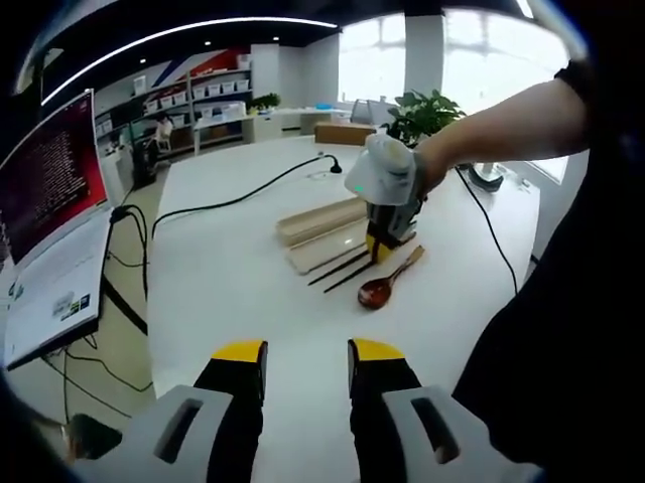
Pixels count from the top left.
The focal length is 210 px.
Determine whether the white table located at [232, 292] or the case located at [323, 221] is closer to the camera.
white table

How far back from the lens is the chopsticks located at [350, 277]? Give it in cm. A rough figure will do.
31

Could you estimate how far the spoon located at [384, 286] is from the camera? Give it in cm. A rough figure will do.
28

